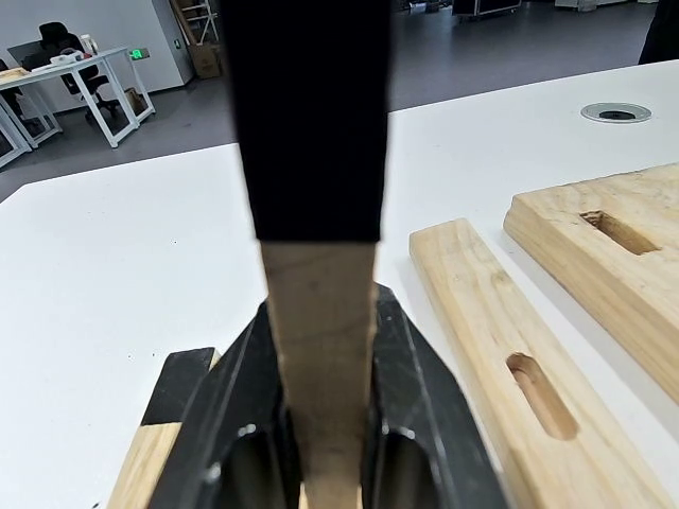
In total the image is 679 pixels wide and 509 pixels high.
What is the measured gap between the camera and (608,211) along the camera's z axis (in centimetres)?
16.5

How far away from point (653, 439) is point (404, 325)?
115 mm

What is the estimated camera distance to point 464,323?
0.437 feet

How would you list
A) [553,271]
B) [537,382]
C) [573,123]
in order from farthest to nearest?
[573,123], [553,271], [537,382]

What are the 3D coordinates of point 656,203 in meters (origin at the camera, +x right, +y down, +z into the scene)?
(0.162, -0.035, 0.163)

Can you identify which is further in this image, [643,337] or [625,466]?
[643,337]

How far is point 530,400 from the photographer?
0.376 feet

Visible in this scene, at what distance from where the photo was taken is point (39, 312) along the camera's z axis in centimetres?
21.2

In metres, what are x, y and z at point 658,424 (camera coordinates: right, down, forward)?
(0.116, 0.056, 0.115)

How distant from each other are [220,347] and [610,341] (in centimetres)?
18.3

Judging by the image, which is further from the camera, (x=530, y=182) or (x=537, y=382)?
(x=530, y=182)

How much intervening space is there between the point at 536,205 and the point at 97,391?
9.80 inches

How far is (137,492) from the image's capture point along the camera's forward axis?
0.366ft

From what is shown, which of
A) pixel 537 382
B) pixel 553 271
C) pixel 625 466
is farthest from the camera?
pixel 553 271

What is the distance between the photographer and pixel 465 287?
0.15 metres

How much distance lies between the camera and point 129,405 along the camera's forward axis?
0.499ft

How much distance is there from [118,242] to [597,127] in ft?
1.40

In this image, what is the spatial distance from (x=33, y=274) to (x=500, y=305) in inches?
12.67

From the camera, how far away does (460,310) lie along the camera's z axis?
5.43 inches

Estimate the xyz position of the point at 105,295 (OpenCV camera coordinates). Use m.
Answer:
(-0.155, 0.016, 0.215)

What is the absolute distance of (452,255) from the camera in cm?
16.3

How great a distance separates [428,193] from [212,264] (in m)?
0.17

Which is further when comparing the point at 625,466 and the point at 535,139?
the point at 535,139
